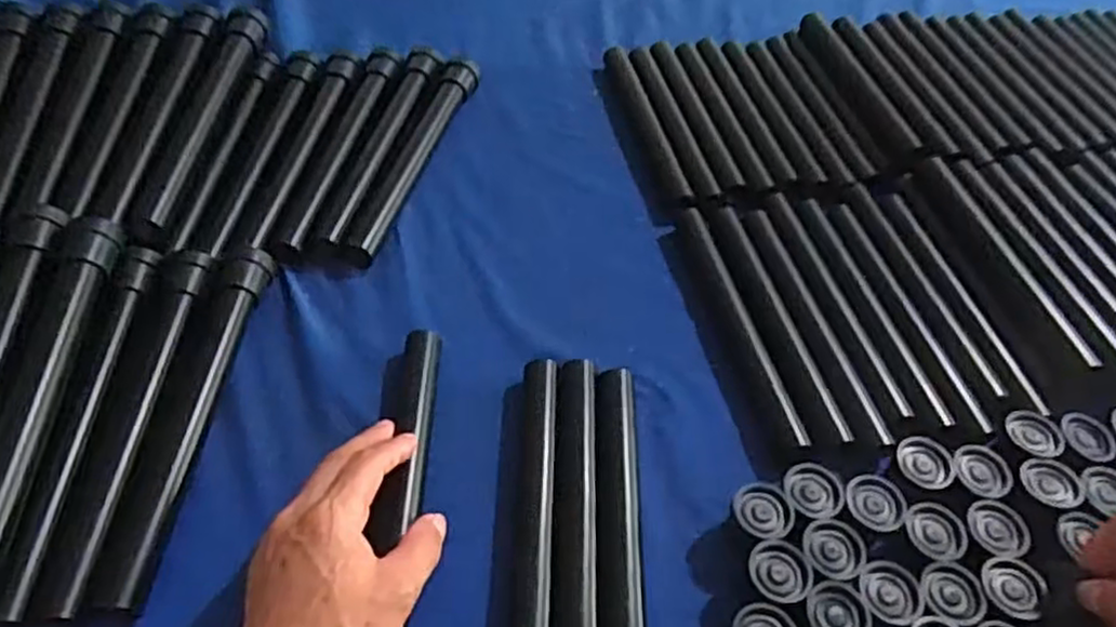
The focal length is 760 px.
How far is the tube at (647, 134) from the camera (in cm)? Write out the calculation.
Endpoints: (609, 48), (682, 200)
Actual size ≈ 15.5 cm
Apparent size = √((682 - 609)² + (200 - 48)²) = 169 px
Depth = focal length × actual size / apparent size = 760 × 15.5 / 169 = 69.7 cm
